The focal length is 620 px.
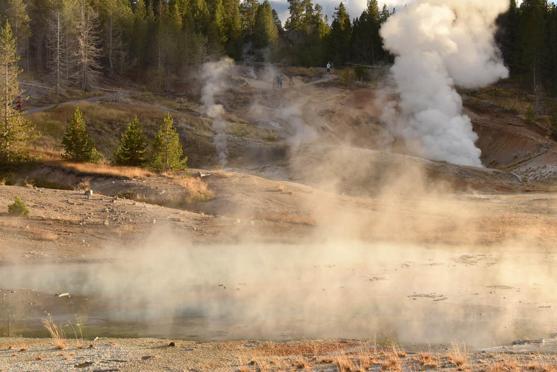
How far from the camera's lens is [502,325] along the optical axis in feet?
49.0

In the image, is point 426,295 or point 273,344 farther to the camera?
point 426,295

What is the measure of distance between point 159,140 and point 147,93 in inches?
1534

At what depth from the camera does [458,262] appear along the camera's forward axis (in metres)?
24.2

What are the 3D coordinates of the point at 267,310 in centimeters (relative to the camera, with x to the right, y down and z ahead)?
(-27, 342, 1753)

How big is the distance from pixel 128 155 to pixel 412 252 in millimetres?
24839

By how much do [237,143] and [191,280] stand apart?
3677 cm

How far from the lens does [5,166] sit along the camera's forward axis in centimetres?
4640

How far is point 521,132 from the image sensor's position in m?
62.8

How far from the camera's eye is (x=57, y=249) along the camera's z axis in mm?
26360

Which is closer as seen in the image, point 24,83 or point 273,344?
point 273,344

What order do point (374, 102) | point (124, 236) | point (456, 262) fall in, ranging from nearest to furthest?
point (456, 262) → point (124, 236) → point (374, 102)

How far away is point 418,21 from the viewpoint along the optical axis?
208 feet

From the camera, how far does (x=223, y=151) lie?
57220mm

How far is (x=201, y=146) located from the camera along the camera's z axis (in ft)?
190

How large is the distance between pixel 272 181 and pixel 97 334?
26311 millimetres

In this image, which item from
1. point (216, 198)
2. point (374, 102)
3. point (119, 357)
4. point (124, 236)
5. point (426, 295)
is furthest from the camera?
point (374, 102)

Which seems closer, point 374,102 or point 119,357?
point 119,357

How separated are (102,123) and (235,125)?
41.1ft

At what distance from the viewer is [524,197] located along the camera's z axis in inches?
1688

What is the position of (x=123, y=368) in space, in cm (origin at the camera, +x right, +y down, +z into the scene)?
(-282, 336, 1204)

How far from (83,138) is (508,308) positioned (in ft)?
117

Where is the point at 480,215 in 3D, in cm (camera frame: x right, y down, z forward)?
(1188, 177, 3569)
